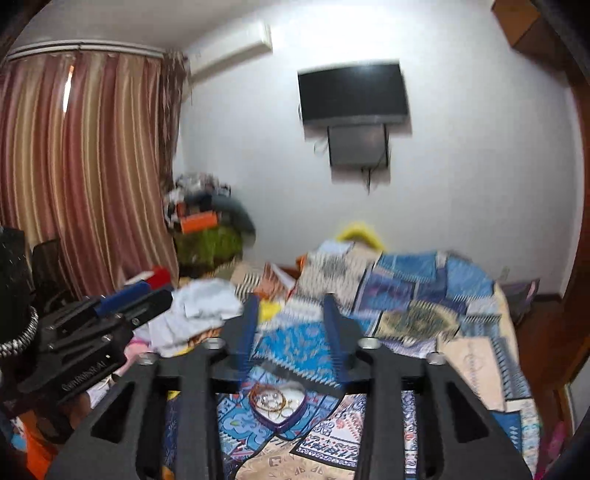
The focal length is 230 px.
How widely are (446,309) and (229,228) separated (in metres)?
1.638

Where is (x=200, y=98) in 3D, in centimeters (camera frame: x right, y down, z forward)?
(-85.0, -142.5, 178.7)

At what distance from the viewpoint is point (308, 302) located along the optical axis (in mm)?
753

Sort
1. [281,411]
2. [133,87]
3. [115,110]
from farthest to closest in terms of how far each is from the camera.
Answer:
[133,87]
[115,110]
[281,411]

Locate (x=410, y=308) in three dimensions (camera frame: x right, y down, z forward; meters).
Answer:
(0.350, 0.182, 0.561)

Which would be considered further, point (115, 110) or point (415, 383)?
point (115, 110)

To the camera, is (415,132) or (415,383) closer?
(415,383)

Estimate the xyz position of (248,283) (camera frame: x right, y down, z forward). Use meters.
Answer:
(-0.207, 0.208, 1.193)

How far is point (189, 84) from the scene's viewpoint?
1.780 metres

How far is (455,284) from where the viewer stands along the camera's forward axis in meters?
0.650

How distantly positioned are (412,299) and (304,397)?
1.752 ft

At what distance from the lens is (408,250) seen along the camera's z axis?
1.462 metres

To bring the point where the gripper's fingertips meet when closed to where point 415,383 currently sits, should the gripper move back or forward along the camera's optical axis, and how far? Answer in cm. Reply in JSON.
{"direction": "back", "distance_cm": 6.4}

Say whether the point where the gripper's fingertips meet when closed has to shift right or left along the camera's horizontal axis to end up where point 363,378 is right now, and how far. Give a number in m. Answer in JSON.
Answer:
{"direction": "right", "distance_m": 0.026}

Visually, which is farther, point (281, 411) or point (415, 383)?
point (281, 411)

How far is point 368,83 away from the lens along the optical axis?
1.147 m

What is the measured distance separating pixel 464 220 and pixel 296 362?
1475mm

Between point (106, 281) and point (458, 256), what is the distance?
84.74 inches

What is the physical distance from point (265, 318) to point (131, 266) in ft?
4.776

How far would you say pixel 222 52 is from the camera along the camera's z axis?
1387 millimetres

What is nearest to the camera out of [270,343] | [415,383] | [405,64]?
[415,383]

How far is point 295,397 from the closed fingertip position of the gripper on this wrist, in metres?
0.302

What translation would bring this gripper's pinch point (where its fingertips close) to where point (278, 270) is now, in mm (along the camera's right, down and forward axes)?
(-49, 100, 1080)

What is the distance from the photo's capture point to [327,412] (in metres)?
0.305

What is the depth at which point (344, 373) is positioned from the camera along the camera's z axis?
0.073 metres

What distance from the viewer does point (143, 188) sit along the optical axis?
1.599 m

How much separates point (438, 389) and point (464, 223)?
5.409 ft
